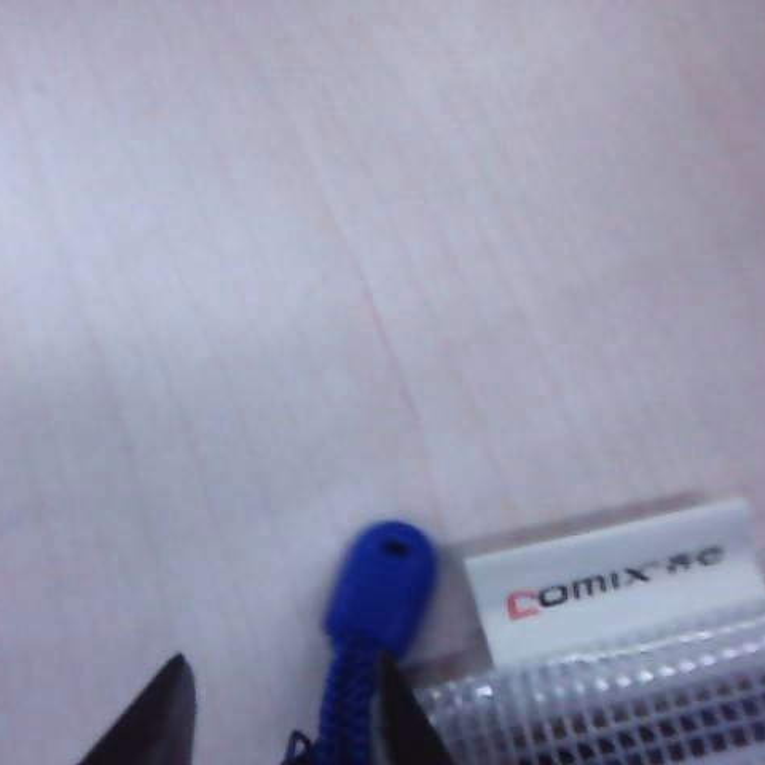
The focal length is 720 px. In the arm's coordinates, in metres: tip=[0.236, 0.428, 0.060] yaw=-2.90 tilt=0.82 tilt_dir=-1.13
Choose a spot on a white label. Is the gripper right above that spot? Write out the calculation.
White label: at (619, 582)
Going straight down, the gripper lands at: (333, 644)
Error right in the picture ~ 0.046 m
Error up in the picture ~ 0.011 m
Picture right, in the arm's axes = (cos(yaw), sin(yaw)) = (cos(-2.90), sin(-2.90)) = (-0.971, -0.239)
Picture up, in the arm's axes = (-sin(yaw), cos(yaw)) = (0.239, -0.971)
Move = error right * picture right + error up * picture up = 0.046 * (-0.971, -0.239) + 0.011 * (0.239, -0.971) = (-0.042, -0.022) m
New position = tip + move = (0.236, 0.428) + (-0.042, -0.022) = (0.194, 0.406) m
Length of the move = sqrt((-0.042)**2 + (-0.022)**2) = 0.047 m
Lined up (within 0.02 m)? 0.047 >= 0.02, so no
